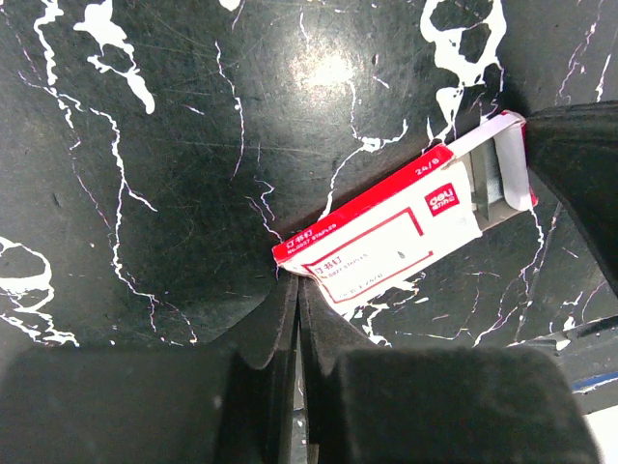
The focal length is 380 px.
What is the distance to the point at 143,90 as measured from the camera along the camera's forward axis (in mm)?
99

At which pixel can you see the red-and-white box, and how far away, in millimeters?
(386, 242), 131 millimeters

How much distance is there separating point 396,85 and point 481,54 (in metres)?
0.027

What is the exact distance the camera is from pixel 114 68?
0.094 metres

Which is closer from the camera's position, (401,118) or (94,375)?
(94,375)

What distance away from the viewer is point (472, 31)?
4.18 inches

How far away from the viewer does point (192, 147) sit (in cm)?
11.0

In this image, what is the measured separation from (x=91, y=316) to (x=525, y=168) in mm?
163

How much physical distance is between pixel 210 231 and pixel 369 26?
0.258ft

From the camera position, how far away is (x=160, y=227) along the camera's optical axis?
0.408 ft

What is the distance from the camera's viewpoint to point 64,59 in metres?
0.091

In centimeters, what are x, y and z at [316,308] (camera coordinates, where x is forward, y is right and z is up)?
(10.2, 0.4, -2.0)

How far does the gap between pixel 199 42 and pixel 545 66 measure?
105 millimetres

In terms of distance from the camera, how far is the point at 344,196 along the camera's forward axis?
0.131m

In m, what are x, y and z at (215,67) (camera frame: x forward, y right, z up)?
(0.099, -0.023, 0.044)

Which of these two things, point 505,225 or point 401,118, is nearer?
point 401,118

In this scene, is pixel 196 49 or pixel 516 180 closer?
pixel 196 49

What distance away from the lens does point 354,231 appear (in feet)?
0.414
